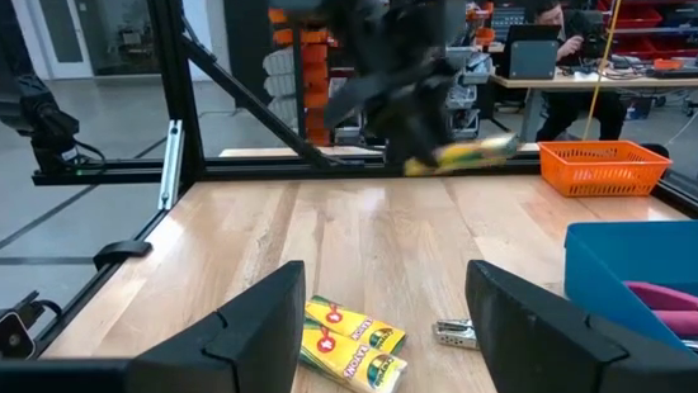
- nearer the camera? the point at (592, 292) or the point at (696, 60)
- The point at (592, 292)
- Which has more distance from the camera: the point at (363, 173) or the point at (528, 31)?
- The point at (528, 31)
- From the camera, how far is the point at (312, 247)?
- 49.6 centimetres
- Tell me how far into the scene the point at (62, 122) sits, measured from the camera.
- 67.6 centimetres
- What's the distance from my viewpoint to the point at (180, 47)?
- 61.4 centimetres
